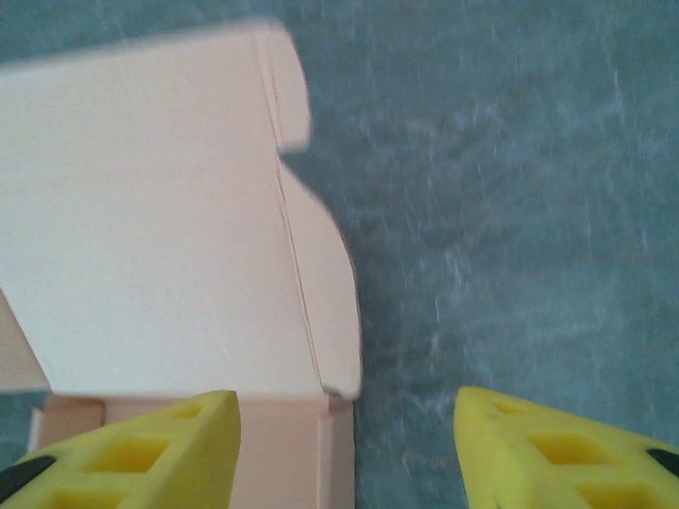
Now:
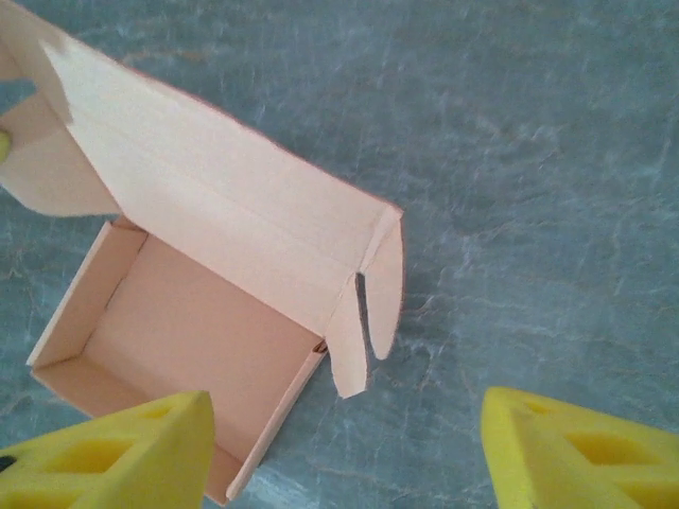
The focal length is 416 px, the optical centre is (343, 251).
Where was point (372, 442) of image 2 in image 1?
out of view
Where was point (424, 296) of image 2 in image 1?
[428, 338]
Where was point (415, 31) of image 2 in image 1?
[309, 66]
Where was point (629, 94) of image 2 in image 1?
[552, 44]
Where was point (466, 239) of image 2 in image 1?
[448, 254]
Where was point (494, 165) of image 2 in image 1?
[445, 164]
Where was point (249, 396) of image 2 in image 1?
out of view
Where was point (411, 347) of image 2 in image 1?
[436, 408]
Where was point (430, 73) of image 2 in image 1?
[339, 99]
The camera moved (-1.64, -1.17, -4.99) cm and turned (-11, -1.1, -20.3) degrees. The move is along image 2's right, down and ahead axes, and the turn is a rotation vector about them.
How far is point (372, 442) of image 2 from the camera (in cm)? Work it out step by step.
In image 1: out of view, so can't triangulate
Estimated depth ≈ 26.3 cm
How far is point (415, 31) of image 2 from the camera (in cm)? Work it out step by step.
In image 1: (309, 66)
Lens distortion: small
With the camera's turn undone = (309, 66) rotated by (11, 1.1, 20.3) degrees = (402, -37)
Shift in y = -37 - 31 = -68 px
Pixels from centre = -37 - 251 = -288 px
Depth = (focal length · move down - pixels from centre · move ahead) / shift = (416 · (-1.17) - (-288) · (-4.99)) / (-68) = (-486.72 - 1437.12) / (-68) = -1923.84 / (-68) = 28.3 cm
